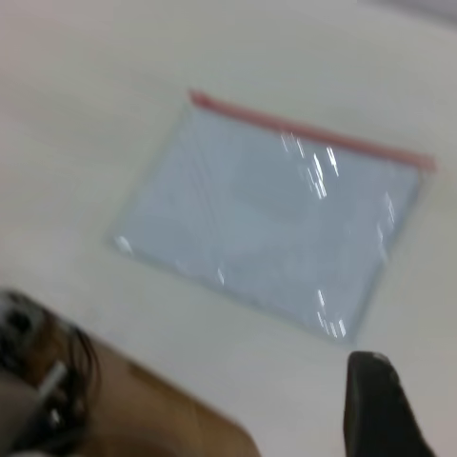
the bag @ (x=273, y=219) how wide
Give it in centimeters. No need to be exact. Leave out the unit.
30
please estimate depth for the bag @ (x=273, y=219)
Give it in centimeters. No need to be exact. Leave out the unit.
66
